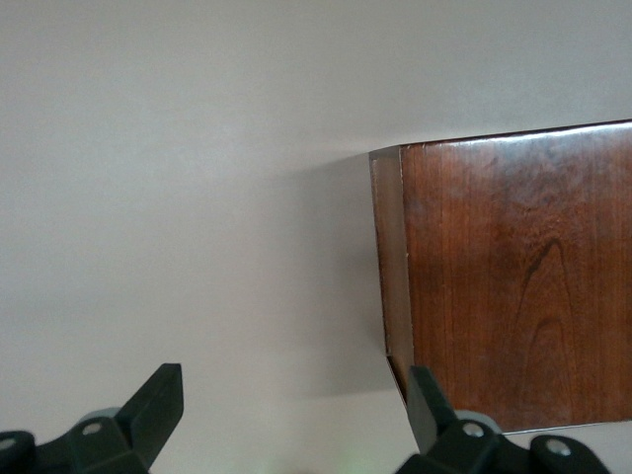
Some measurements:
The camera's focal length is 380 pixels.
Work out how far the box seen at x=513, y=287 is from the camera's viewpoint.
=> approx. 41.1 cm
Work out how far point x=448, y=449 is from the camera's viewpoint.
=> approx. 9.7 cm
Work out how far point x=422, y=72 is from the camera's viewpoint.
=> approx. 56.6 cm
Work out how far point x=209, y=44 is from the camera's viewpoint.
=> approx. 55.6 cm
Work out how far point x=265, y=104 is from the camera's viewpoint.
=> approx. 57.3 cm
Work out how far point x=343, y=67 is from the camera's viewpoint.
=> approx. 56.4 cm
